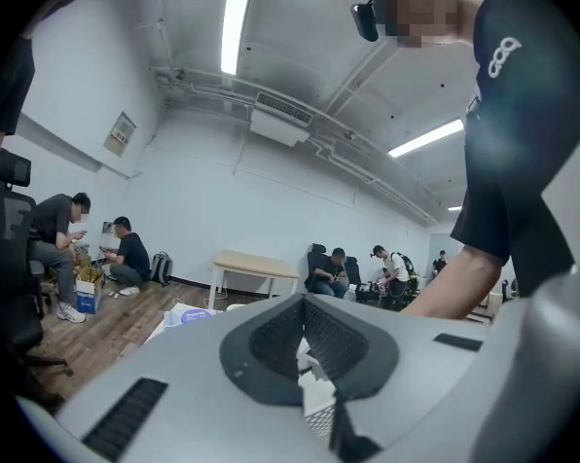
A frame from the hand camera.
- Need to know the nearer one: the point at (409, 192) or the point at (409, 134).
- The point at (409, 134)
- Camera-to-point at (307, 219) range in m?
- 2.93m
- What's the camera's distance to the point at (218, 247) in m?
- 2.42m
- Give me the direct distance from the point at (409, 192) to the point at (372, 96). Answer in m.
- 3.26m
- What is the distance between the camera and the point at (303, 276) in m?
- 2.90m
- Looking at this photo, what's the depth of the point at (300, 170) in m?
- 2.89m
